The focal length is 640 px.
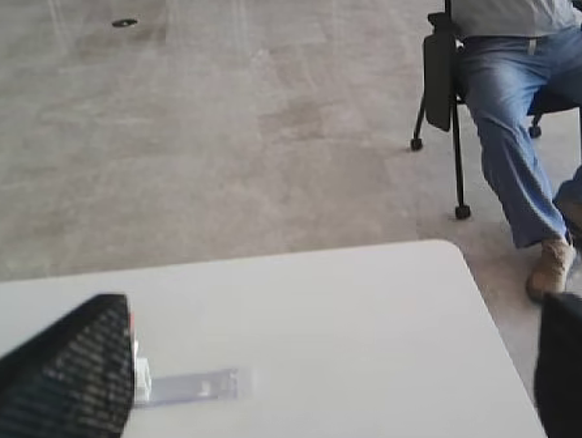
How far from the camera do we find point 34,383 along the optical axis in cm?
8.9

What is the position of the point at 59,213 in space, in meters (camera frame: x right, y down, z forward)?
(-0.779, -0.019, 2.226)

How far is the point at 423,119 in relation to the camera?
2.620m

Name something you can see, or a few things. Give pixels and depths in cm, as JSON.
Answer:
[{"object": "white table", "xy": [346, 379], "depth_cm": 66.5}]

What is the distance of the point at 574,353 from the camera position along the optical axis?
4.03 inches

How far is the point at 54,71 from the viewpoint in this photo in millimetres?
3216

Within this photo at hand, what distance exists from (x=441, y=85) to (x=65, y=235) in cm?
127.9

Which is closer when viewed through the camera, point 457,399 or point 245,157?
point 457,399

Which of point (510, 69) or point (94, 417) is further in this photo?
point (510, 69)

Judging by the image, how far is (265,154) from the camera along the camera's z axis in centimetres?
247.8

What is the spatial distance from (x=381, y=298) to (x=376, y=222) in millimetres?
1344

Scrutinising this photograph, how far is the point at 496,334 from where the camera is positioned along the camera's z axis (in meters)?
0.694

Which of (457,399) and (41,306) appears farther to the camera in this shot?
(41,306)

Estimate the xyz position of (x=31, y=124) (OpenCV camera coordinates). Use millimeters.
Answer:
(-1081, -396, 2766)

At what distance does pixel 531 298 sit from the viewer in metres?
1.775

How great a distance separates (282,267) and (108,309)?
2.338 feet

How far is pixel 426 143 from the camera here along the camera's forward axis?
2492mm

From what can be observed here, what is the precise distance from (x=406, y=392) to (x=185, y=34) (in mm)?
3227
